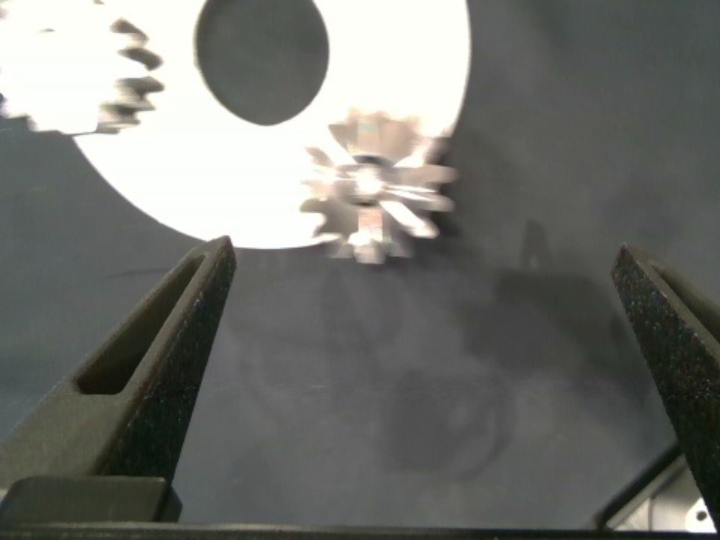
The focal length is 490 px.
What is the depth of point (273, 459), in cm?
21.2
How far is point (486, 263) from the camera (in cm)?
20.2
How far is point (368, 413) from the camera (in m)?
0.21
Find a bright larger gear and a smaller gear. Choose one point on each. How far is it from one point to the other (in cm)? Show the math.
Bright larger gear: at (65, 57), depth ≈ 14.0 cm
Smaller gear: at (375, 185), depth ≈ 15.7 cm
Offset across the image ≈ 9.7 cm
Depth offset = 15.7 - 14.0 = 1.7 cm
Straight-line distance = sqrt(offset across the image^2 + depth offset^2) = sqrt(9.7^2 + 1.7^2) = 9.8 cm
